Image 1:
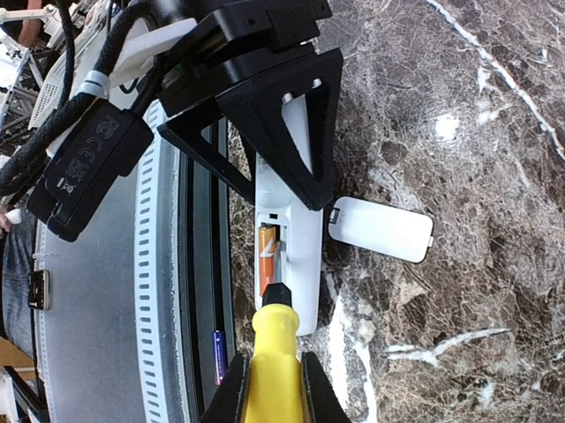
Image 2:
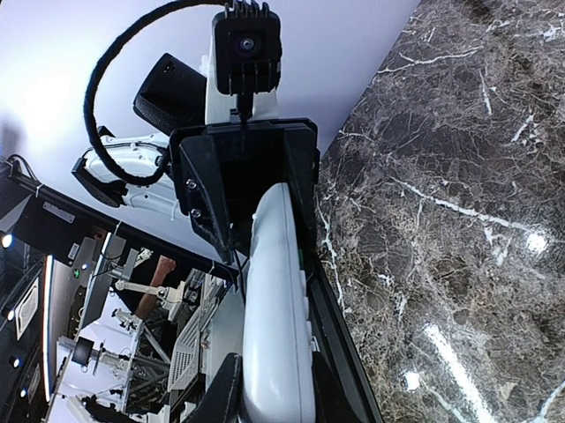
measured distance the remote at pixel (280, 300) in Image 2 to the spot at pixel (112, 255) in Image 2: 36.4 in
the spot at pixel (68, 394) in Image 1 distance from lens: 13.5 in
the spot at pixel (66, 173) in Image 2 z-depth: 25.4 in
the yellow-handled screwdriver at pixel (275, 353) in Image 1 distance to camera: 3.7 in
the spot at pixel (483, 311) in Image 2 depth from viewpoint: 8.4 in
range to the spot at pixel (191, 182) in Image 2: 7.0 in
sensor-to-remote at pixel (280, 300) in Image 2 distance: 3.5 in
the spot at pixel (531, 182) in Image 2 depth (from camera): 8.3 in
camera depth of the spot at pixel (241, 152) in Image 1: 9.4 in
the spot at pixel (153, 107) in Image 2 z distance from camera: 9.2 in
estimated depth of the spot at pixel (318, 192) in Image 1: 5.9 in
